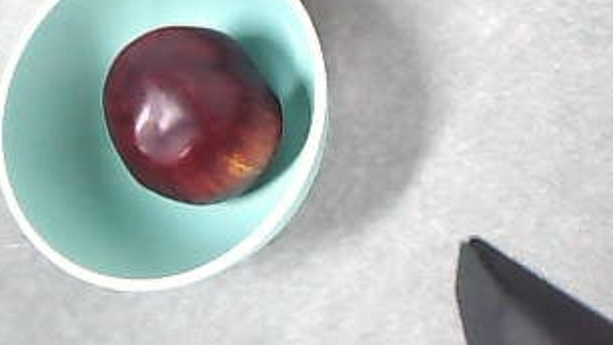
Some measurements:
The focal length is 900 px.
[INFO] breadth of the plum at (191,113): 53 millimetres
